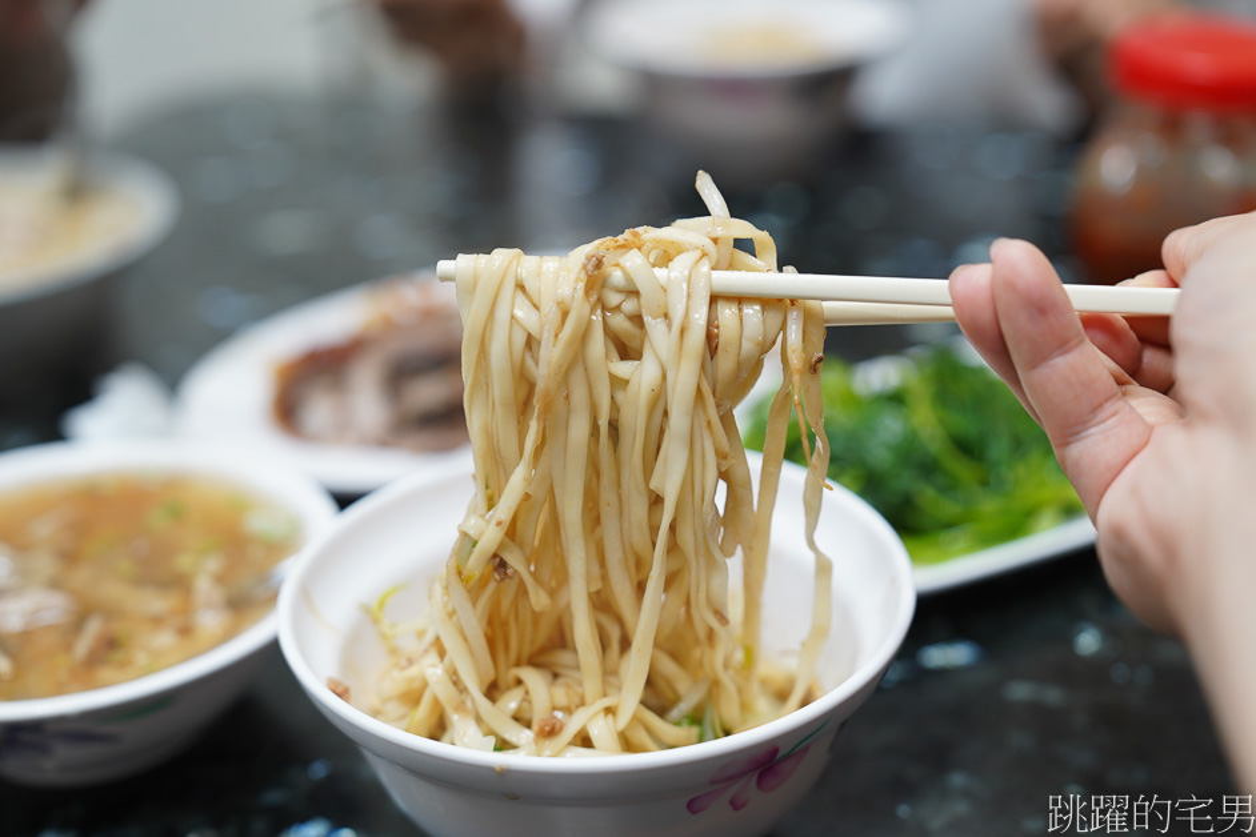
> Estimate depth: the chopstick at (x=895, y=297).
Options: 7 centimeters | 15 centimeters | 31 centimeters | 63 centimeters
31 centimeters
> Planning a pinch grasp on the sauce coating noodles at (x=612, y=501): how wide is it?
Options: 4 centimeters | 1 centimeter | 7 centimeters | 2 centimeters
7 centimeters
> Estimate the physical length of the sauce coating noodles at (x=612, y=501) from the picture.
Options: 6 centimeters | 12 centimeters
12 centimeters
